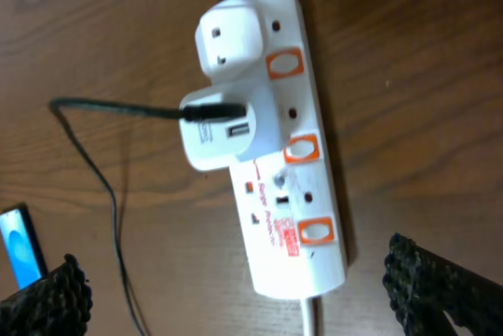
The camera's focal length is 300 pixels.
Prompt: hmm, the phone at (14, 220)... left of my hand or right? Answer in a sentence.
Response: To line up with the phone at (14, 220), the gripper must shift left.

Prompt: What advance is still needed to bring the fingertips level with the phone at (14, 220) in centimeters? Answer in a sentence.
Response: Only counting the approach direction, the phone at (14, 220) is forward of the fingertip plane by 26.4 cm.

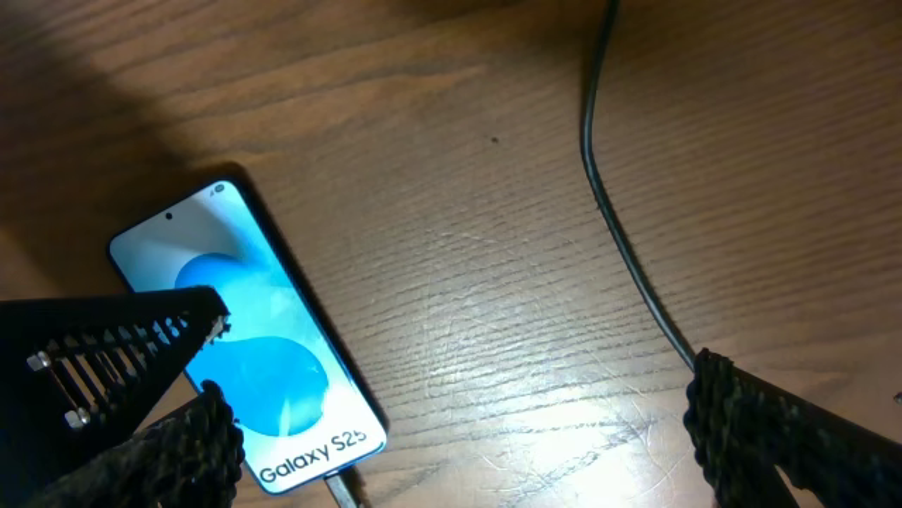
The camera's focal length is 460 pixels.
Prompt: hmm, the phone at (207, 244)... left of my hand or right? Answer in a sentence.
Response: To line up with the phone at (207, 244), the gripper must shift left.

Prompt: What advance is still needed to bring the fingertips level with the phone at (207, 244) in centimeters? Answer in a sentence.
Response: Only counting the approach direction, the phone at (207, 244) is forward of the fingertip plane by 12.7 cm.

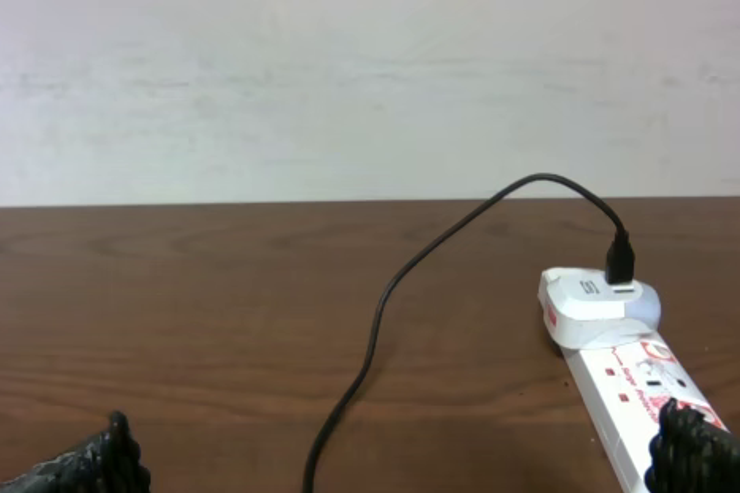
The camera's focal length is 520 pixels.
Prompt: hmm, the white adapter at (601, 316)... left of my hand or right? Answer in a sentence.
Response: To line up with the white adapter at (601, 316), the gripper must shift right.

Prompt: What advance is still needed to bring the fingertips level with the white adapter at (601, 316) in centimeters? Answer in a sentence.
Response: Only counting the approach direction, the white adapter at (601, 316) is forward of the fingertip plane by 21.3 cm.

